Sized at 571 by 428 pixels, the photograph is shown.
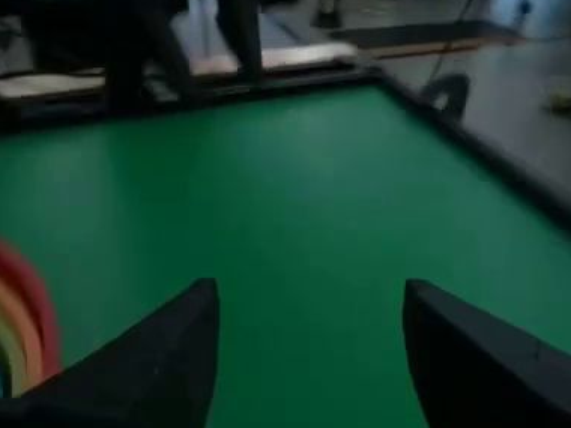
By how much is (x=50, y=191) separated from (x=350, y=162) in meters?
0.329

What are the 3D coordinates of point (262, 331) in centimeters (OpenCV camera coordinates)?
(-1.8, 8.9, 37.2)

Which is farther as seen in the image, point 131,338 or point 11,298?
point 11,298

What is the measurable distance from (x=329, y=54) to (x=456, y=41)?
314.7 cm

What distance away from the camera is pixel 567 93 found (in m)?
2.849

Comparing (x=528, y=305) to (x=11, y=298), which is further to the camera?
(x=528, y=305)

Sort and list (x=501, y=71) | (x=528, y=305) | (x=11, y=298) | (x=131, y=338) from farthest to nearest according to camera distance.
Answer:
(x=501, y=71) > (x=528, y=305) > (x=11, y=298) > (x=131, y=338)

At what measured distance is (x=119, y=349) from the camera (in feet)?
0.233

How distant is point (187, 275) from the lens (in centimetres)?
41.1

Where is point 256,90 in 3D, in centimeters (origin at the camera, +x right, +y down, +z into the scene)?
(-4.2, -17.2, 68.3)

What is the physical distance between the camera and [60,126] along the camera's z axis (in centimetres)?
58.8

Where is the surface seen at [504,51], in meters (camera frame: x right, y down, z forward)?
(1.541, -1.147, 3.502)

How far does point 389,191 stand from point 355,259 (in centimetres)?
12.1

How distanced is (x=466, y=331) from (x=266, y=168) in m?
0.479

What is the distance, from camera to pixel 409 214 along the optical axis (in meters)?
0.506

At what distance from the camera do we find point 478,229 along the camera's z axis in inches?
19.48

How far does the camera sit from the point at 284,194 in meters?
0.515

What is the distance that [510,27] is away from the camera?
3853 millimetres

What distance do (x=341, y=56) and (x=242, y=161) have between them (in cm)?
35.0

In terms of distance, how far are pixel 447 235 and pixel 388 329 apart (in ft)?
0.473

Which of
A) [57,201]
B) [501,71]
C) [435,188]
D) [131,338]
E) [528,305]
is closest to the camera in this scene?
[131,338]

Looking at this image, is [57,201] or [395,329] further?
[57,201]

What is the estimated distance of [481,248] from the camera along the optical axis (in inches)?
18.58
